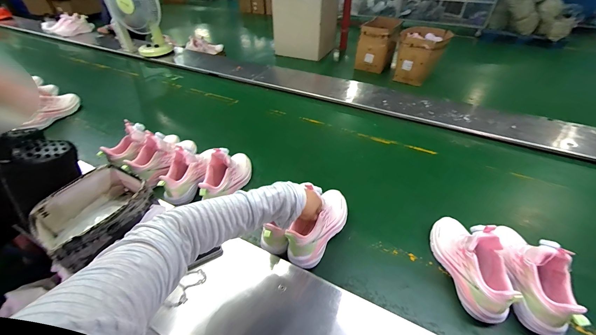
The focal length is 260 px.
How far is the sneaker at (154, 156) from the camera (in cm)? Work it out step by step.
Opposite edges: (175, 135), (139, 177)
Physical size across the view ≈ 17.9 cm
Size in the image = √((175 − 139)² + (177 − 135)²) = 55 px
Distance = focal length × physical size / size in the image = 260 × 17.9 / 55 = 84.6 cm
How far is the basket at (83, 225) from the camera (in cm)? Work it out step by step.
Opposite edges: (48, 255), (143, 180)
Physical size across the view ≈ 28.5 cm
Size in the image = √((143 − 48)² + (255 − 180)²) = 121 px
Distance = focal length × physical size / size in the image = 260 × 28.5 / 121 = 61.2 cm
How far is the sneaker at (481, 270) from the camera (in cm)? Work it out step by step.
Opposite edges: (445, 216), (504, 321)
Physical size across the view ≈ 25.8 cm
Size in the image = √((504 − 445)² + (321 − 216)²) = 120 px
Distance = focal length × physical size / size in the image = 260 × 25.8 / 120 = 55.9 cm
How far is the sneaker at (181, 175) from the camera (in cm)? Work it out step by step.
Opposite edges: (196, 154), (170, 204)
Physical size across the view ≈ 16.4 cm
Size in the image = √((196 − 170)² + (204 − 154)²) = 56 px
Distance = focal length × physical size / size in the image = 260 × 16.4 / 56 = 76.1 cm
